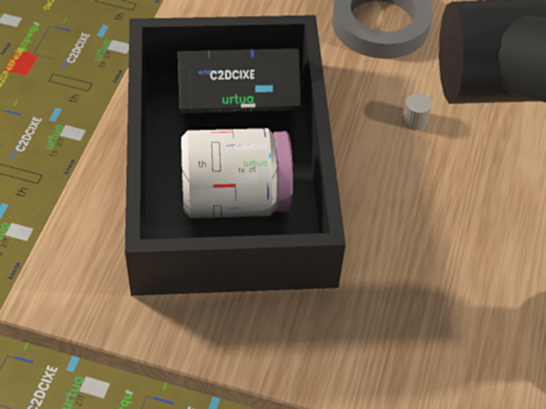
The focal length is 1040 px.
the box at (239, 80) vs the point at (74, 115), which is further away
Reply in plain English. The point at (74, 115) is more distant.
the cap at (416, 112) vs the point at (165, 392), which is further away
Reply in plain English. The point at (165, 392) is more distant.
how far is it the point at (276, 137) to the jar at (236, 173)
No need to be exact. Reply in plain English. I'd say 6 cm.
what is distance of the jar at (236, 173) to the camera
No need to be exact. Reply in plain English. 99 cm.
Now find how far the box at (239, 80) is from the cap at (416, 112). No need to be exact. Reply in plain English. Around 20 cm.
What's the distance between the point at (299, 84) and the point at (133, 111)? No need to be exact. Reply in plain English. Roughly 17 cm.
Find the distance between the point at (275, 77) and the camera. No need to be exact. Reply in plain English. The depth is 106 cm.
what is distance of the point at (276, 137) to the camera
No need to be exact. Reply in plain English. Around 101 cm.
